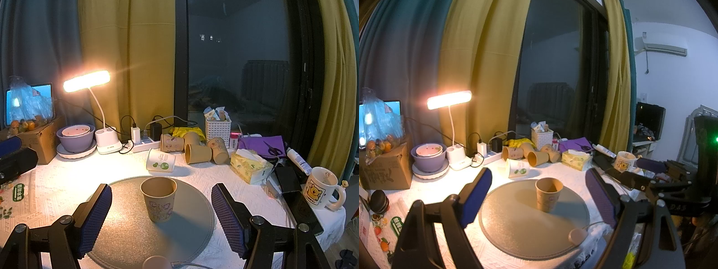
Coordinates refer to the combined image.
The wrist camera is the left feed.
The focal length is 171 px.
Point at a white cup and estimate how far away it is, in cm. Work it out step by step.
Position in the image: (161, 160)
Edge pixels: (146, 160), (174, 162)
Size in pixels = √((174 - 146)² + (162 - 160)²) = 28 px
True size ≈ 8.8 cm
Distance = focal length · true size / size in pixels = 171 · 8.8 / 28 = 53.7 cm
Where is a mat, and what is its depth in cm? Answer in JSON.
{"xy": [191, 225], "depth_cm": 33.4}
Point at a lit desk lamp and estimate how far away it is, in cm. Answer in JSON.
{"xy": [86, 81], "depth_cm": 48.5}
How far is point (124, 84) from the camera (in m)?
0.663
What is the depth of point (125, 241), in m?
0.294
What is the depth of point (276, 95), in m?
0.911
